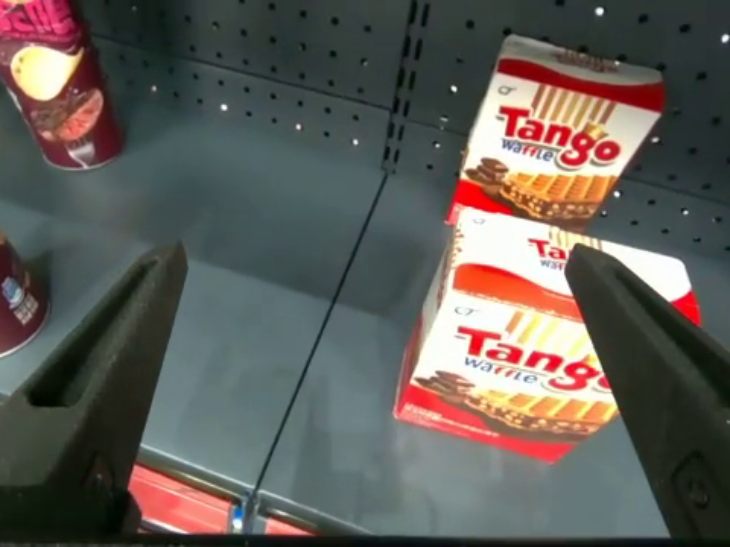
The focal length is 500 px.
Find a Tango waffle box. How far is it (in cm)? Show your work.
Position in the image: (571, 104)
Endpoints: (474, 126), (626, 164)
Size in the image = sqrt((626 - 474)^2 + (164 - 126)^2) = 157 px
Physical size: about 9.9 cm
Distance = focal length * physical size / size in the image = 500 * 9.9 / 157 = 31.5 cm
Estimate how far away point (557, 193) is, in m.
0.35
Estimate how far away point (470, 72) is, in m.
0.36
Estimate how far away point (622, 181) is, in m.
0.39
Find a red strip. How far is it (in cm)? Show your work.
Position in the image: (642, 96)
Endpoints: (498, 71), (663, 98)
Size in the image = sqrt((663 - 498)^2 + (98 - 71)^2) = 167 px
Physical size: about 9.7 cm
Distance = focal length * physical size / size in the image = 500 * 9.7 / 167 = 29.0 cm
